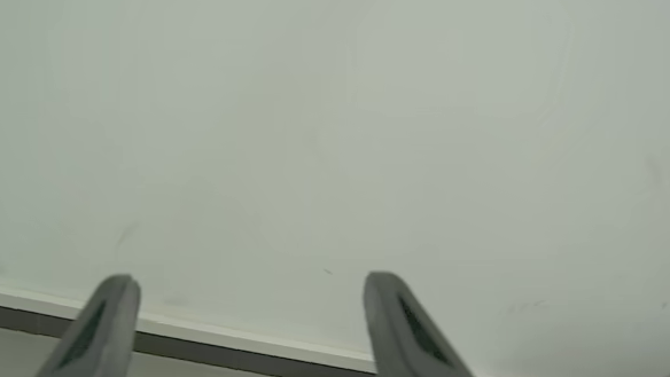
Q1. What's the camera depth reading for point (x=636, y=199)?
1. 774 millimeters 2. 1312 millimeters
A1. 1. 774 millimeters

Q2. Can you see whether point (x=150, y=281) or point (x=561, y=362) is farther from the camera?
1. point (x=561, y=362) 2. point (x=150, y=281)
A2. 1. point (x=561, y=362)

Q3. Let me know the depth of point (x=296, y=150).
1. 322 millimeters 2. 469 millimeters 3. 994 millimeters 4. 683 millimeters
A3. 4. 683 millimeters

